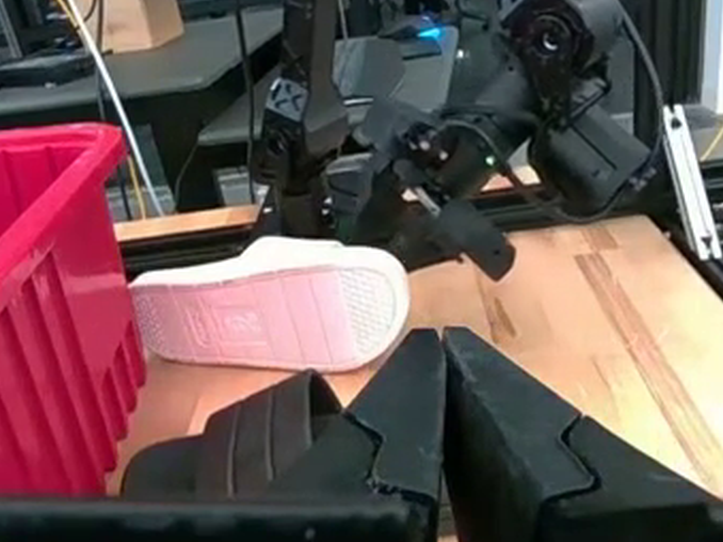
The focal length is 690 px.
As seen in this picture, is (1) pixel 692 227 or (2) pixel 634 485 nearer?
(2) pixel 634 485

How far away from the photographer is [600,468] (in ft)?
0.210

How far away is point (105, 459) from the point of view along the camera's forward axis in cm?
47.3

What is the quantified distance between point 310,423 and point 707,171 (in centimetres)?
56.3

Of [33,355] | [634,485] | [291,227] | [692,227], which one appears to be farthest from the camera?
[291,227]

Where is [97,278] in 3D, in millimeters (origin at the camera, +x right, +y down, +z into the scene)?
(-178, 5, 467)

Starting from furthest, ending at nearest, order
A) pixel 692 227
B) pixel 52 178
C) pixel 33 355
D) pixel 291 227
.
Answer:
pixel 291 227
pixel 692 227
pixel 52 178
pixel 33 355

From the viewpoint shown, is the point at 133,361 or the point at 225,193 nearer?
the point at 133,361

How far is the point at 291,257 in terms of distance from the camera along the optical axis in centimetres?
53.0

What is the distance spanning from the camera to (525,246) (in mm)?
700

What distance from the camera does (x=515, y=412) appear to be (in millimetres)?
76

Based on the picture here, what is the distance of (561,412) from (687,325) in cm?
52.5

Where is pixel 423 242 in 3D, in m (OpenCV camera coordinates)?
(0.048, -0.022, 0.530)

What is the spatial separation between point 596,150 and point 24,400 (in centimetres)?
40.6

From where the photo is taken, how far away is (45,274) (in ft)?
1.254

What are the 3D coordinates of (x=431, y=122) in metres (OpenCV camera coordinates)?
(0.050, -0.106, 0.488)

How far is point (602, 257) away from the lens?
0.660m

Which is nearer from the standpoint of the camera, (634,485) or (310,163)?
(634,485)

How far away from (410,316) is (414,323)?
13 millimetres

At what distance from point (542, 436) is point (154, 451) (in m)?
0.418

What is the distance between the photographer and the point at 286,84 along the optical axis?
64.4cm

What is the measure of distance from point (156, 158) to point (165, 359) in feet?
1.687

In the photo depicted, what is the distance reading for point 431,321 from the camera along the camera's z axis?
1.983ft
